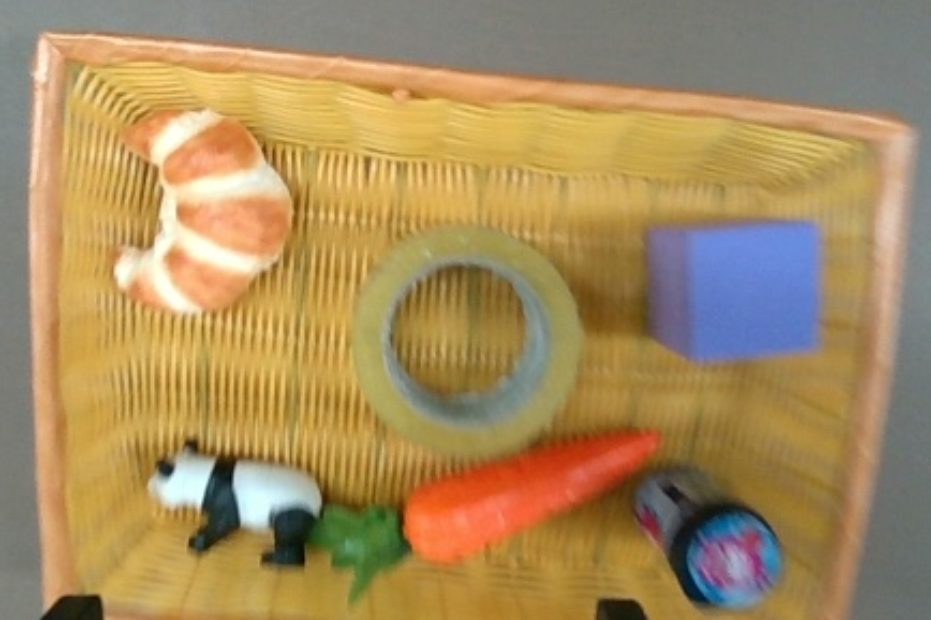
Does a tool sliding straight from the croissant to the tape move toward the image's left edge?
no
Someone meant to say 'the left one' of the croissant and the tape, as the camera sees them, but said 'the right one' by mistake. Which did they intend, the croissant or the tape?
the croissant
If the photo is revealed on screen with an upward wipe, which of the tape or the croissant shows up first?
the tape
Holding which one near the lens would still let the robot see more of the scene, the tape or the basket located at (391, 151)?
the tape
If a sorter got both items wrong, which would it have put in the 'large' bin: the basket located at (391, 151) or the tape?
the tape
